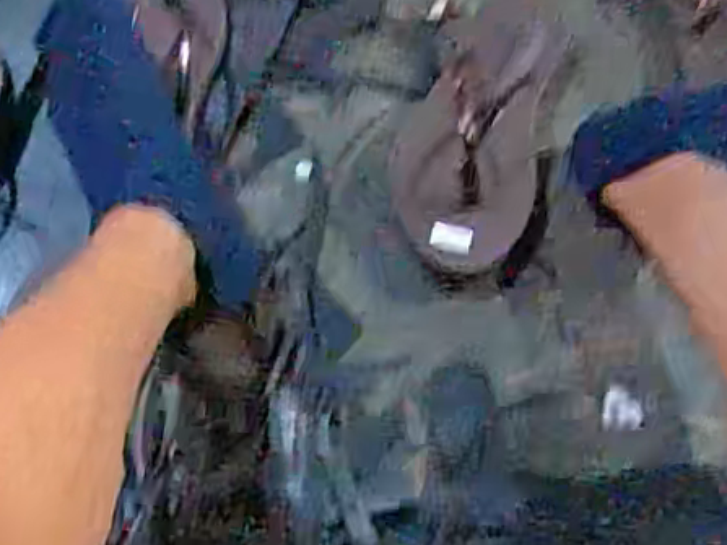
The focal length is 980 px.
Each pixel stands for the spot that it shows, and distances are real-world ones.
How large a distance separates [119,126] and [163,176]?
45 mm

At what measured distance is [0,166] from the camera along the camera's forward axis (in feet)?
1.980

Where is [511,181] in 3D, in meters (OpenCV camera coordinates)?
(0.093, -0.057, 0.611)

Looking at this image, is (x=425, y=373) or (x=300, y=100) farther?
(x=300, y=100)

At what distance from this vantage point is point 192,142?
641mm

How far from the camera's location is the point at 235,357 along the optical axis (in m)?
0.564

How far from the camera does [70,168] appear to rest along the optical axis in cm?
61.2

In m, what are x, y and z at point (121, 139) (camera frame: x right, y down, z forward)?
(-0.155, -0.085, 0.629)

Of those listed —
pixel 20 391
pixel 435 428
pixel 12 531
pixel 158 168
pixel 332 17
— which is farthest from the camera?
pixel 332 17

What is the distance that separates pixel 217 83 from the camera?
2.165 ft

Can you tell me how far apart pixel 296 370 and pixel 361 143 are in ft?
0.544

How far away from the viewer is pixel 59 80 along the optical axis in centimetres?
63.7

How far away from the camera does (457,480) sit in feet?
1.810

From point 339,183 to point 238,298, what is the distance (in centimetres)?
10.6

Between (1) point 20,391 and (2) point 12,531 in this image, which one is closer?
(2) point 12,531

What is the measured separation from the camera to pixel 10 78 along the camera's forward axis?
0.630 metres

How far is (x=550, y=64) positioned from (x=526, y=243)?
5.50 inches

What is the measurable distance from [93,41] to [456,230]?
0.899ft

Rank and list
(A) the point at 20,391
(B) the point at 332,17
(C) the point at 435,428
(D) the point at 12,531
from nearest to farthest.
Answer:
(D) the point at 12,531 < (A) the point at 20,391 < (C) the point at 435,428 < (B) the point at 332,17

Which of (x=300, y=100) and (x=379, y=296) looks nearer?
(x=379, y=296)

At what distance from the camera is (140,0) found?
0.676 m

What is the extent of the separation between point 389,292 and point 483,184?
0.089 m

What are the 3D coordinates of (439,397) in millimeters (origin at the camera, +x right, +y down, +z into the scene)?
(45, 74, 574)
